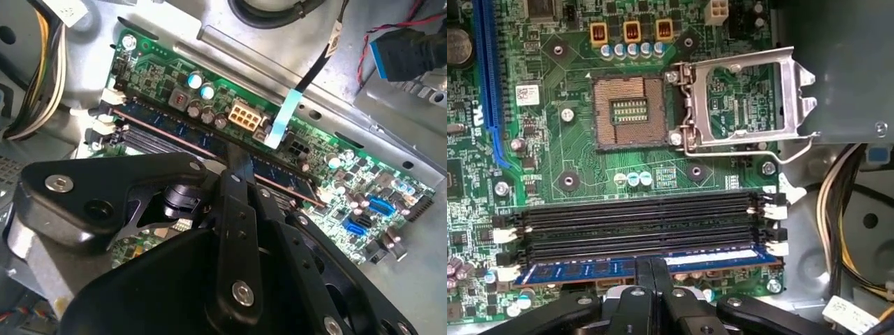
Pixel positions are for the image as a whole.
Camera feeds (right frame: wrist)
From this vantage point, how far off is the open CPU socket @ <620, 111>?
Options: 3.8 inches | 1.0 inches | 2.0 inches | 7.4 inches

7.4 inches

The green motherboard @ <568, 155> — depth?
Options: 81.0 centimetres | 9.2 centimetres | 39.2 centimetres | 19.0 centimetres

19.0 centimetres

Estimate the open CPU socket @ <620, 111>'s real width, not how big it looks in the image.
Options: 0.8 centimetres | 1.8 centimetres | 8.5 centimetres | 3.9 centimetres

3.9 centimetres

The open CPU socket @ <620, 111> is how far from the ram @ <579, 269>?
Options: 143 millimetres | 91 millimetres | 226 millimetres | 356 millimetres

91 millimetres

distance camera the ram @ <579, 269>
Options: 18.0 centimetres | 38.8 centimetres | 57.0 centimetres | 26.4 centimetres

18.0 centimetres

